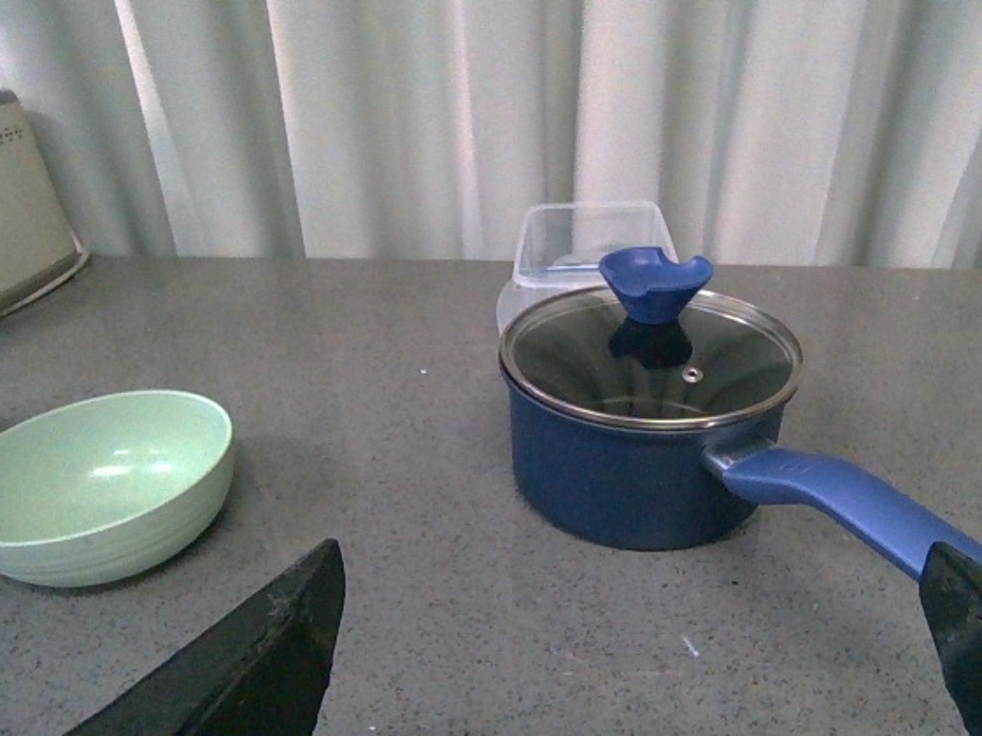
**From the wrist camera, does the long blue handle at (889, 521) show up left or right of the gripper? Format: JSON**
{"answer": "right"}

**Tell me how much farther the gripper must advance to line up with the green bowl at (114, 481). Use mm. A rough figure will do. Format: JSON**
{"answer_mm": 253}

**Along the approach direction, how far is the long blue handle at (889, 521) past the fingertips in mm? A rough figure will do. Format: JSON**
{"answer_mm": 120}

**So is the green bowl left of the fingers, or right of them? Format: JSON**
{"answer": "left"}

